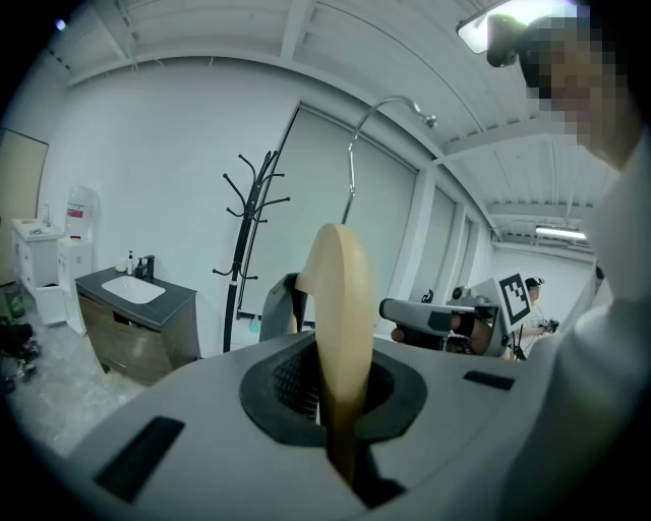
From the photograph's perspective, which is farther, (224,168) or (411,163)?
(411,163)

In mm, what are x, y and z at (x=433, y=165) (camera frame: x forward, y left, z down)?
(1519, -1346, -1174)

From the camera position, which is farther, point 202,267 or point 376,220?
point 376,220

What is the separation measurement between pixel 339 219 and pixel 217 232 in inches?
40.16

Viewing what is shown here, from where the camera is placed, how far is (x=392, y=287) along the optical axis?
1.712 metres

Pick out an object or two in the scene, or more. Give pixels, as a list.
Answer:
- wooden hanger (338,296)

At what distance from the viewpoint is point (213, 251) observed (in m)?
0.952

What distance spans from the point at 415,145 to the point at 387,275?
1.539m

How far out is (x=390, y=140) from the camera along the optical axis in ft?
4.315

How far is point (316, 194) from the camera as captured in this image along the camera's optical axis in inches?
51.11

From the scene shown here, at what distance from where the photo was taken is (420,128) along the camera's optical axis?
1.134 m

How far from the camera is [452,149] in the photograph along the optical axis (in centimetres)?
121.8

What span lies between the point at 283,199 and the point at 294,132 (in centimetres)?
89.1

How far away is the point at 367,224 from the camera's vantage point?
1.515 m

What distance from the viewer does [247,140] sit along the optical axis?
89.5cm

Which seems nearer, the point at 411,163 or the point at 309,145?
the point at 309,145

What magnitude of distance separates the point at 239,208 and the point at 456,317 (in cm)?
119.8

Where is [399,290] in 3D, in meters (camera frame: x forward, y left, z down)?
(1.620, -0.821, 0.359)
